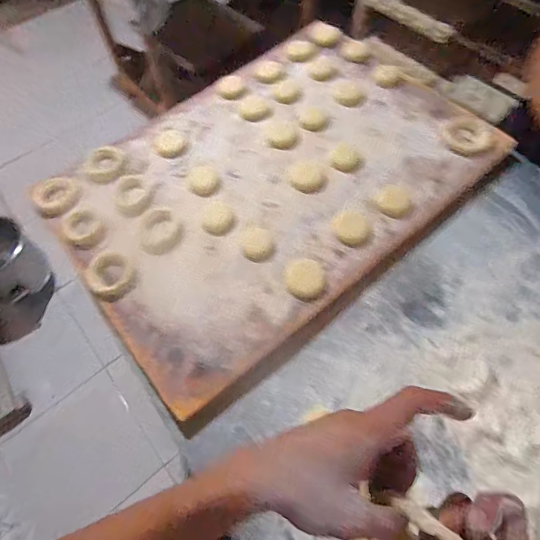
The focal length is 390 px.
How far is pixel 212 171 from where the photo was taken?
59.6cm

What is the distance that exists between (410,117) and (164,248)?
43.8 centimetres

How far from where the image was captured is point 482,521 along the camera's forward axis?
0.27m

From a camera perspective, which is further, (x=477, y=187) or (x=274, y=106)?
(x=274, y=106)

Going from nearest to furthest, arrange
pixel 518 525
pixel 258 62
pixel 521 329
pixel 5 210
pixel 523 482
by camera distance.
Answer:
pixel 518 525 < pixel 523 482 < pixel 521 329 < pixel 258 62 < pixel 5 210

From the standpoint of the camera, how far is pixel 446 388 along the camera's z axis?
454mm

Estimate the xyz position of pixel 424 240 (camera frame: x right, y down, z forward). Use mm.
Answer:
(216, -42, 543)

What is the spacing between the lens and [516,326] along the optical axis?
0.48 m

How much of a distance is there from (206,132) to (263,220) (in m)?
0.21

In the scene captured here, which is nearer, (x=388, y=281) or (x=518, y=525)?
(x=518, y=525)

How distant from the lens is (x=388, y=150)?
596 mm

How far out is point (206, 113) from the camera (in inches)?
25.49

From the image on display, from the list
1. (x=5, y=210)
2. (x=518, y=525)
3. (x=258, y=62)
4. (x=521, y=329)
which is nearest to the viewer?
(x=518, y=525)

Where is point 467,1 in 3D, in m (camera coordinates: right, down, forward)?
(0.744, -1.012, 1.433)

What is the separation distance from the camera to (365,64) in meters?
0.67

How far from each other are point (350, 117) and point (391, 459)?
1.685 ft

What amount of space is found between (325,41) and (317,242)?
0.43m

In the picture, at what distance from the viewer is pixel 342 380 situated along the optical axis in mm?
471

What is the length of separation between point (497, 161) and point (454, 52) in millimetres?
1284

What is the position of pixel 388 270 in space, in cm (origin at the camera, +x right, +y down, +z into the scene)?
(16.0, 0.0, 52.4)

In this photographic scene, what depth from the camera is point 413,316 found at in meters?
0.50

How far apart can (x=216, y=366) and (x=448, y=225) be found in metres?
0.37
